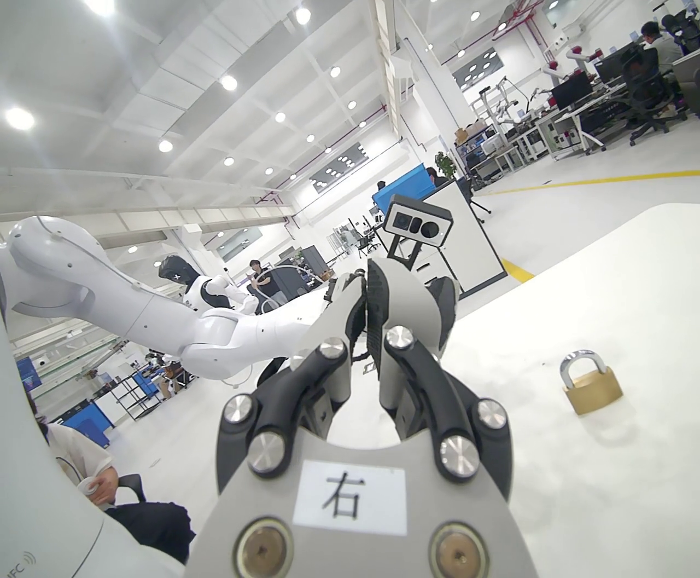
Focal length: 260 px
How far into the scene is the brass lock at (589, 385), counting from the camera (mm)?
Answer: I'd estimate 221 mm.
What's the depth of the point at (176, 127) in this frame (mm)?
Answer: About 3429 mm from the camera.
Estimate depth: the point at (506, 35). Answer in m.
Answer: Somewhere near 5.149 m.
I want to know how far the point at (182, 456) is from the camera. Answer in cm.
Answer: Roughly 274.9 cm from the viewpoint.
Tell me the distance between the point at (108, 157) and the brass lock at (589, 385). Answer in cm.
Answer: About 474.2 cm.
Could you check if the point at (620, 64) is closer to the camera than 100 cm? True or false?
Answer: false
